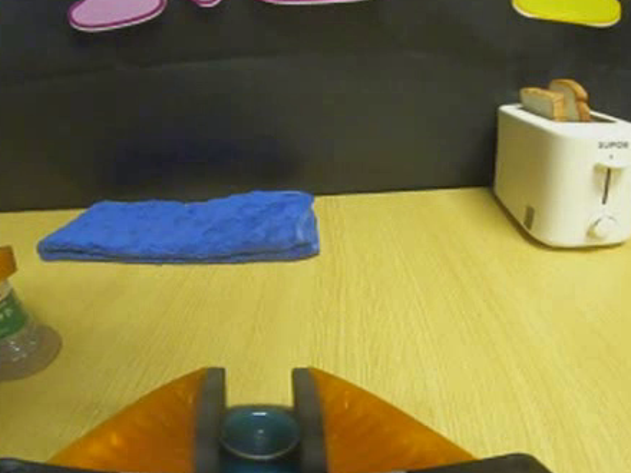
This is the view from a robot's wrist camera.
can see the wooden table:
YES.
